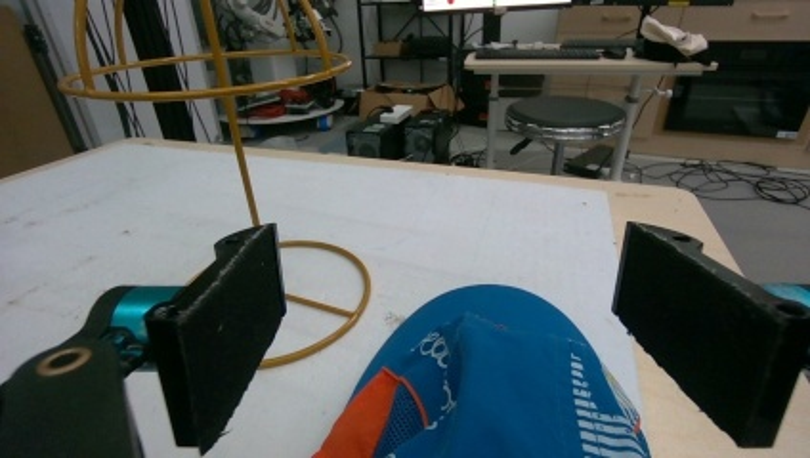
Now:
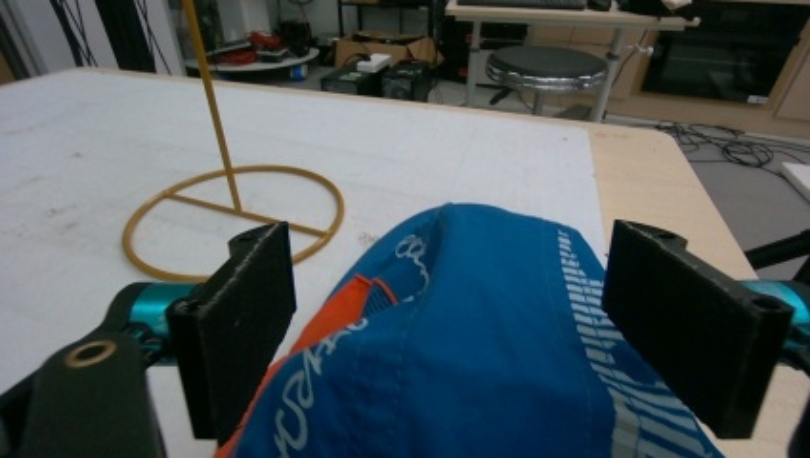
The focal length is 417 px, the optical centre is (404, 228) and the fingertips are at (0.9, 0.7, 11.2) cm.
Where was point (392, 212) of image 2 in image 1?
[417, 290]
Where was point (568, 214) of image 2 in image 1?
[588, 289]
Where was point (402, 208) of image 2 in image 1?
[426, 286]
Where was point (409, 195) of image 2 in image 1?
[433, 271]
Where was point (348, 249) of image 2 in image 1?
[375, 330]
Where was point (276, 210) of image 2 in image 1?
[306, 289]
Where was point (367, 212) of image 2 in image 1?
[393, 290]
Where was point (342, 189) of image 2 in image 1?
[369, 265]
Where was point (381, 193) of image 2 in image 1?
[405, 269]
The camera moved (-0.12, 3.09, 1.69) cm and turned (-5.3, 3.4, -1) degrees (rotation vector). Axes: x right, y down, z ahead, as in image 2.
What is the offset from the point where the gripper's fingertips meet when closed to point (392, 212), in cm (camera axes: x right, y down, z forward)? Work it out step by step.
In image 1: (417, 290)
Lens distortion: small
Without the rotation = (417, 290) rotated by (5.3, -3.4, 1) degrees = (391, 251)
Disparity in y = 251 - 212 = 39 px
Pixels from centre = 251 - 228 = 23 px
Depth = (focal length * move down - pixels from centre * move ahead) / disparity = (417 * 3.09 - 23 * 1.69) / 39 = (1288.53 - 38.87) / 39 = 1249.66 / 39 = 32.0 cm
Right of the camera = (x - centre x) * depth / focal length = (392 - 404) * 32.0 / 417 = -0.9 cm
Down from the camera = (y - centre y) * depth / focal length = (212 - 228) * 32.0 / 417 = -1.2 cm
From the fingertips = (right, down, depth) - fingertips = (-0.9, -1.2, 32.0) - (0.9, 0.7, 11.2) = (-1.8, -1.9, 20.8) cm
Between the fingers? no
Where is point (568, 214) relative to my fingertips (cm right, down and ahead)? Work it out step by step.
In image 1: (588, 289)
Lens distortion: small
Without the rotation = (588, 289) rotated by (5.3, -3.4, 1) degrees = (557, 252)
Disparity in y = 252 - 214 = 38 px
Pixels from centre = 252 - 228 = 24 px
Depth = (focal length * move down - pixels from centre * move ahead) / disparity = (417 * 3.09 - 24 * 1.69) / 38 = (1288.53 - 40.56) / 38 = 1247.97 / 38 = 32.8 cm
Right of the camera = (x - centre x) * depth / focal length = (568 - 404) * 32.8 / 417 = 12.9 cm
Down from the camera = (y - centre y) * depth / focal length = (214 - 228) * 32.8 / 417 = -1.1 cm
From the fingertips = (right, down, depth) - fingertips = (12.9, -1.1, 32.8) - (0.9, 0.7, 11.2) = (12.0, -1.8, 21.6) cm
Between the fingers? no
